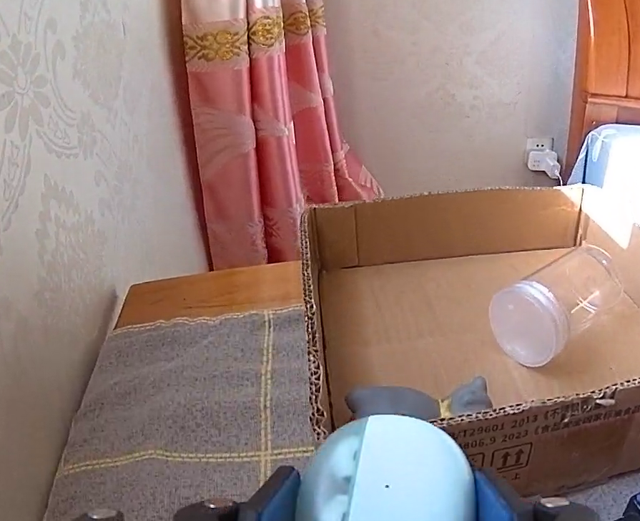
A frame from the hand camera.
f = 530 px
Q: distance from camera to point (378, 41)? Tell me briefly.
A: Looks like 1.332 meters.
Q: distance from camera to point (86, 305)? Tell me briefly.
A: Looks like 0.425 meters.
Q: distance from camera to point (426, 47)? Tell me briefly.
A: Looks like 1.348 meters.
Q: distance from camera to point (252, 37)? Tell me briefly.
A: Looks like 0.782 meters.
